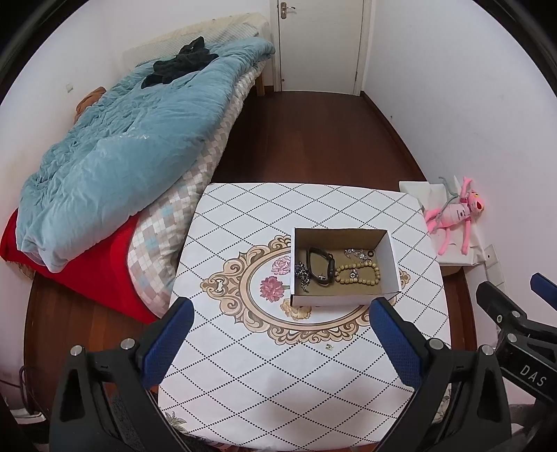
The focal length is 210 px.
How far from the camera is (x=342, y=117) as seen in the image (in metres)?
1.552

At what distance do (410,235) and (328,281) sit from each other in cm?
23.9

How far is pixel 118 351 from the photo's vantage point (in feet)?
0.183

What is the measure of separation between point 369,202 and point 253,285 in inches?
12.90

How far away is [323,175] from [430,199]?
602 mm

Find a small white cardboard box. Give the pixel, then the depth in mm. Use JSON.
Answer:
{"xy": [389, 259], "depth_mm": 338}

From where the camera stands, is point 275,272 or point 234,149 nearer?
point 275,272

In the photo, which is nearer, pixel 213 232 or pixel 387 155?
pixel 213 232

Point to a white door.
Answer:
[316, 41]

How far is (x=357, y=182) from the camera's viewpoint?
113.6 cm

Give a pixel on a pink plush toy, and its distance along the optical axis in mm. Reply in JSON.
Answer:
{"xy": [456, 216], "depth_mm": 661}

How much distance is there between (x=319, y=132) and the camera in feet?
4.619

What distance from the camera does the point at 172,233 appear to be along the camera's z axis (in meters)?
0.449

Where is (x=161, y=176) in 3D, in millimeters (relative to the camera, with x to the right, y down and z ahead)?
(-274, -137, 422)

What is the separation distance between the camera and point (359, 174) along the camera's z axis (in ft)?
3.837

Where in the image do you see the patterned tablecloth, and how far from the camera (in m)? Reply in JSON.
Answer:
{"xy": [243, 364], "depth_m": 0.303}

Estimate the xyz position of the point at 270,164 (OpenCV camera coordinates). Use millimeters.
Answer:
(-57, -423, 1214)

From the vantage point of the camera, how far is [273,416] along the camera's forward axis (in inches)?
9.97

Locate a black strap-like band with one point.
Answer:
(319, 266)

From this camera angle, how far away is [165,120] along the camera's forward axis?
0.450 meters

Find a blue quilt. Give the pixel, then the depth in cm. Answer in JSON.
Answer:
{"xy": [115, 156], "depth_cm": 35.8}

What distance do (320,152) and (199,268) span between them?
1.140 m

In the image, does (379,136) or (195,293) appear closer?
(195,293)
